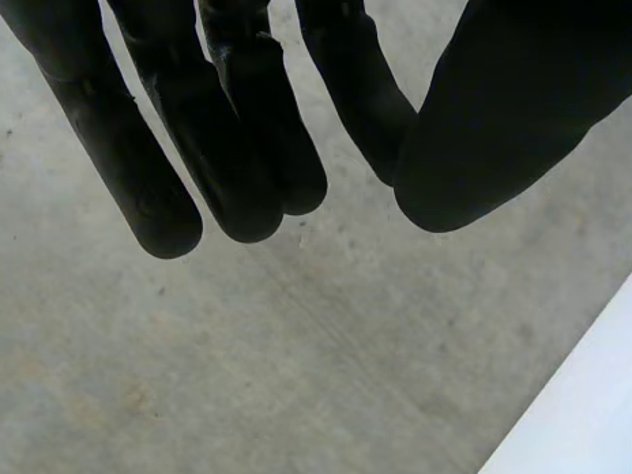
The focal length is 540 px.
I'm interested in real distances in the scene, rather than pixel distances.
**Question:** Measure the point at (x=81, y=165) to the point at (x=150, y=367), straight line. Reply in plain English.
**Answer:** From the point at (x=81, y=165) to the point at (x=150, y=367) it is 0.29 metres.

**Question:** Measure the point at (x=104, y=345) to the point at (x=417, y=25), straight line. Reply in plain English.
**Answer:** From the point at (x=104, y=345) to the point at (x=417, y=25) it is 0.70 metres.

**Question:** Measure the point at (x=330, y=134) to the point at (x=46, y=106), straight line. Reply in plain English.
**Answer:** From the point at (x=330, y=134) to the point at (x=46, y=106) it is 0.41 metres.

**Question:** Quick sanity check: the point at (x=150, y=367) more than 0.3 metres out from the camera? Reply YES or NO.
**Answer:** YES

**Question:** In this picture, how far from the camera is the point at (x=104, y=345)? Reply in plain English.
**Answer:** The camera sees the point at (x=104, y=345) at a depth of 0.69 metres.

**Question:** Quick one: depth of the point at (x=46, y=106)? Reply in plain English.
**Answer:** The point at (x=46, y=106) appears at a camera distance of 0.75 metres.

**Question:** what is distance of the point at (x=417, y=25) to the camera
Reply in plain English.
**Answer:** In this image, the depth of the point at (x=417, y=25) is roughly 0.91 metres.

